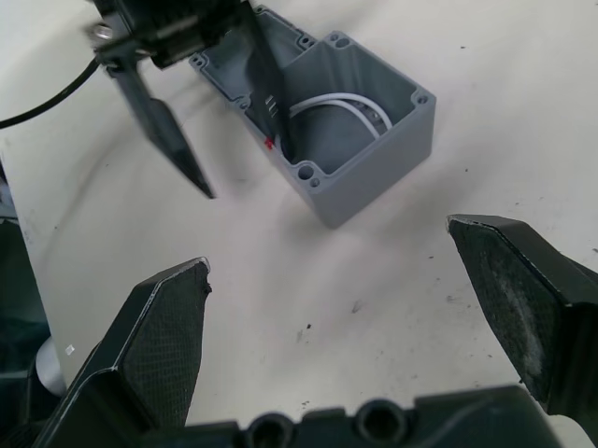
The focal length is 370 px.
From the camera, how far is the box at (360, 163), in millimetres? 152 millimetres.
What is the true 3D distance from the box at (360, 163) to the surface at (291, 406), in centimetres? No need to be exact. 10 centimetres.
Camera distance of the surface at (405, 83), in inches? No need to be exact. 7 inches.
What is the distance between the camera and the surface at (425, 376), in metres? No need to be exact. 0.14 metres.
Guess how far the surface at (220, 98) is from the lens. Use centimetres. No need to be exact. 24 centimetres.
